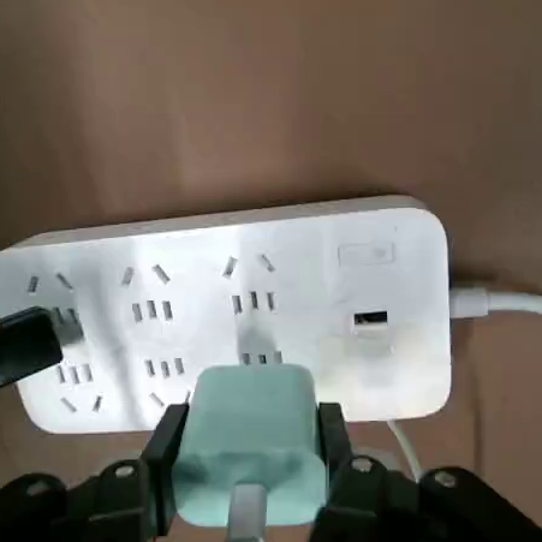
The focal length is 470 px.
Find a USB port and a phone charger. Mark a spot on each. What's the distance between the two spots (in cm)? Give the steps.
USB port: pixel (371, 319), depth ≈ 17.7 cm
Phone charger: pixel (250, 448), depth ≈ 12.1 cm
Difference across the image ≈ 5.0 cm
Depth difference = 17.7 - 12.1 = 5.6 cm
Distance = √(difference across the image² + depth difference²) = √(5.0² + 5.6²) = 7.5 cm
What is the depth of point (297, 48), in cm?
17.9
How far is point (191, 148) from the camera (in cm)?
19.3
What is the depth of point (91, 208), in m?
0.20
